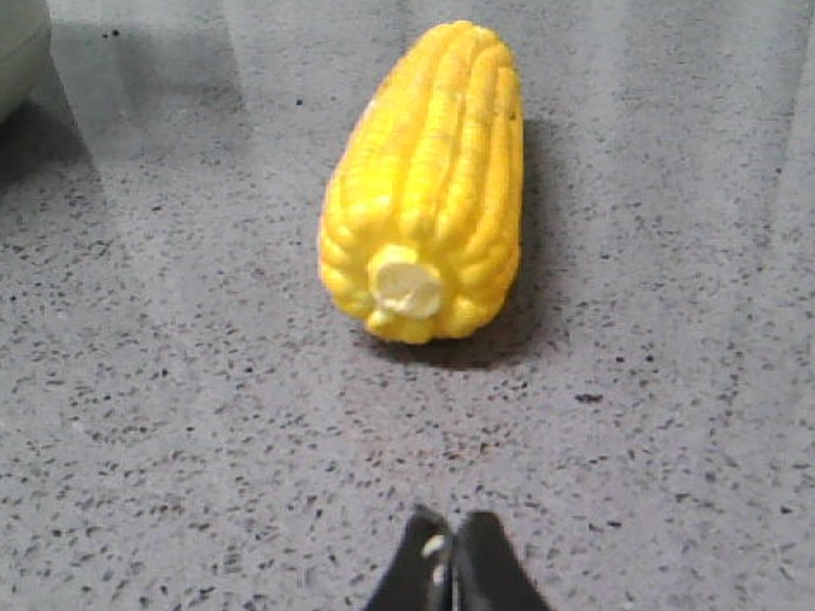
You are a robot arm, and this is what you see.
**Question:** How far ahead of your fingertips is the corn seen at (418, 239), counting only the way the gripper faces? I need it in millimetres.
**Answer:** 90 mm.

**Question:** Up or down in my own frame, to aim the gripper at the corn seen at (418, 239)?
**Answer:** Up.

